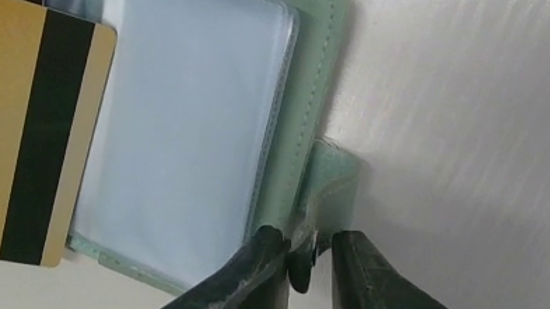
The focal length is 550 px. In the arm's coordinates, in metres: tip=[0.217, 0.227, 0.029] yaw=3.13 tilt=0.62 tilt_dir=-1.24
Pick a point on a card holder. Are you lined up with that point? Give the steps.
Card holder: at (207, 122)
Where the gripper would land if lowered vertically: (309, 239)
Offset right in the image ≈ -0.033 m
Offset up in the image ≈ 0.029 m
Image right, in the arm's axes = (cos(yaw), sin(yaw)) = (cos(3.13), sin(3.13)) = (-1.000, 0.012)
Image up, in the arm's axes = (-sin(yaw), cos(yaw)) = (-0.012, -1.000)
Move = offset right × image right + offset up × image up = -0.033 × (-1.000, 0.012) + 0.029 × (-0.012, -1.000) = (0.033, -0.029) m
Target = tip + move = (0.217, 0.227) + (0.033, -0.029) = (0.250, 0.198) m
Distance to move = √(0.033² + (-0.029)²) = 0.044 m
Lined up (within 0.02 m)? 0.044 ≥ 0.02, so no
